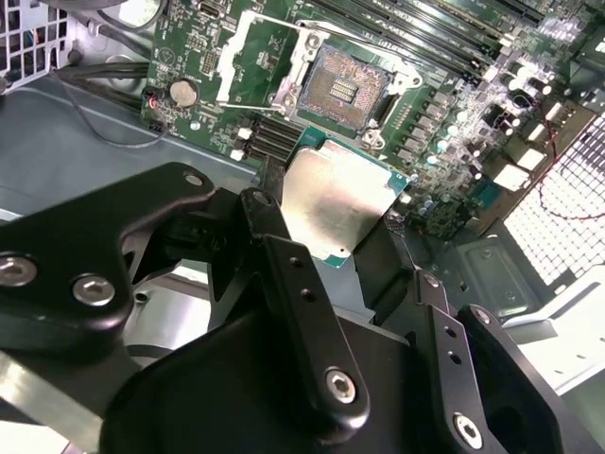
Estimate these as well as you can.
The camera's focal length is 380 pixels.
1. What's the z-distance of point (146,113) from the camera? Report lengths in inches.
12.0 inches
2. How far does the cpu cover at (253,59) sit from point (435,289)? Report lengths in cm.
22.9 centimetres
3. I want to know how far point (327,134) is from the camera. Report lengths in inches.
5.3 inches
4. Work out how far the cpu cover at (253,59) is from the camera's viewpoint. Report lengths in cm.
27.7 centimetres
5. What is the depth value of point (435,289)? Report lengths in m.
0.117 metres
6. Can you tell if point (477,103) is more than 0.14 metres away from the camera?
yes
